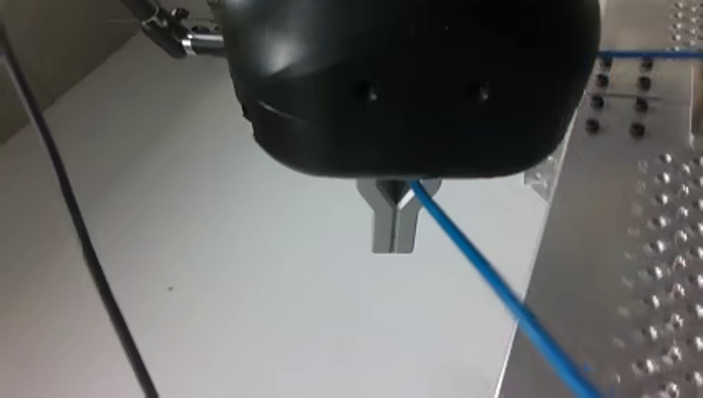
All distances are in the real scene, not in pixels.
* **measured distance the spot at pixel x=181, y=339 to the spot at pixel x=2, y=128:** 141 centimeters
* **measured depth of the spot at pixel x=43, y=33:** 207 centimeters
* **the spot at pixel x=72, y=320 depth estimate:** 125 centimeters
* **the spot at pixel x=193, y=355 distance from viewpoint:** 117 centimeters
